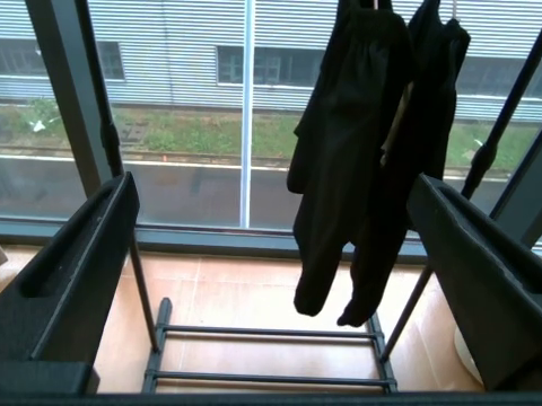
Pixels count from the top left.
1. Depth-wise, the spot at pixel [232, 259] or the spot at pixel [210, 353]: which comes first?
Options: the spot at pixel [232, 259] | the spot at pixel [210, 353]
the spot at pixel [210, 353]
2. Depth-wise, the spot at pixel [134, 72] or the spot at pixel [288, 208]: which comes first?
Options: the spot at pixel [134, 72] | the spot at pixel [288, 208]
the spot at pixel [134, 72]
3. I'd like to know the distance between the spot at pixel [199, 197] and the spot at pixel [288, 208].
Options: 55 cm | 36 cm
36 cm
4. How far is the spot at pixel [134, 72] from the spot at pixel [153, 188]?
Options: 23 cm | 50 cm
50 cm
